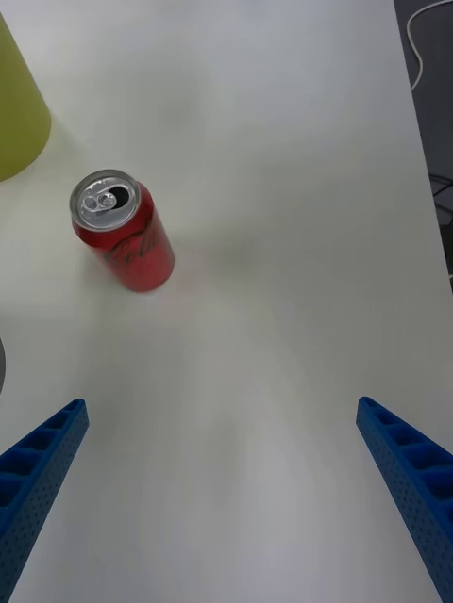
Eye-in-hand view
<question>Quick one: depth of the spot at (x=177, y=408) in centimetres? Digits only.</question>
<answer>33.7</answer>
<question>Estimate the distance between the camera and the spot at (x=176, y=477). (Unit: centimetres) Digits only.</question>
<answer>32.0</answer>
<question>From where this photo was taken, how far away is the spot at (x=433, y=306) in centimetres? Digits only.</question>
<answer>34.7</answer>
<question>90 cm: is the spot at (x=415, y=199) farther than that from the camera?</question>
<answer>No</answer>
